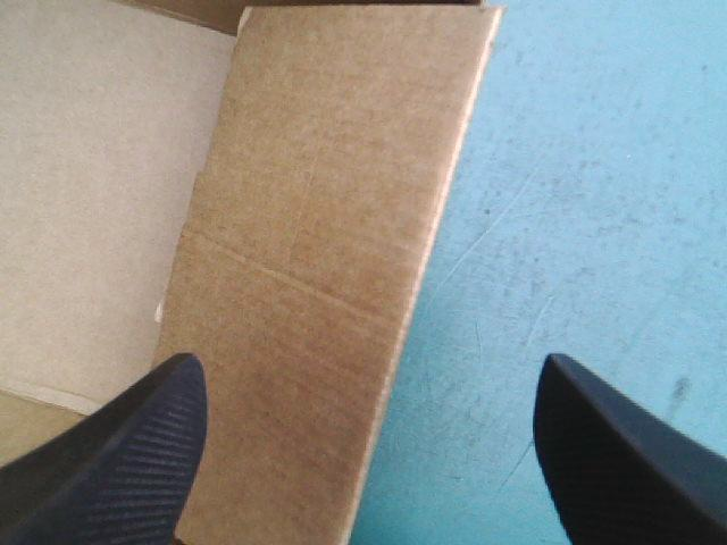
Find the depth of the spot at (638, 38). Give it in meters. 0.257
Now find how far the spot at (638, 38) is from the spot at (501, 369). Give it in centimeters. 16.3
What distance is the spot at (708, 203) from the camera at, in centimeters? 25.9
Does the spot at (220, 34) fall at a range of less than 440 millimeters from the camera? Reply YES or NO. YES
